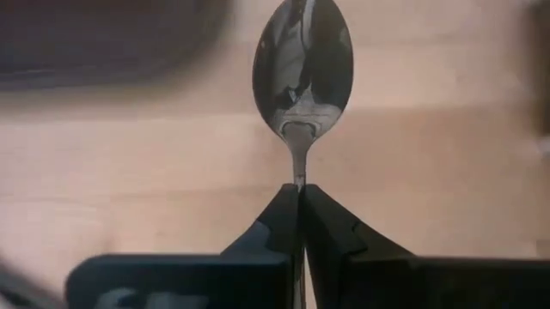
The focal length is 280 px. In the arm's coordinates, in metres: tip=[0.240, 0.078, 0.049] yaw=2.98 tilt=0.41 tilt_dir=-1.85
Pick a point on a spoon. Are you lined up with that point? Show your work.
Spoon: at (301, 60)
Spot straight below the gripper: (286, 189)
Gap right in the picture: about -0.002 m
Gap up in the picture: about 0.053 m
Picture right, in the arm's axes = (cos(yaw), sin(yaw)) = (cos(2.98), sin(2.98)) = (-0.987, 0.161)
Picture up, in the arm's axes = (-sin(yaw), cos(yaw)) = (-0.161, -0.987)
Move = gap right * picture right + gap up * picture up = -0.002 * (-0.987, 0.161) + 0.053 * (-0.161, -0.987) = (-0.007, -0.053) m
Target = tip + move = (0.240, 0.078) + (-0.007, -0.053) = (0.233, 0.025) m
Distance to move = sqrt((-0.007)^2 + (-0.053)^2) = 0.053 m
Lined up (within 0.02 m)? 0.053 >= 0.02, so no
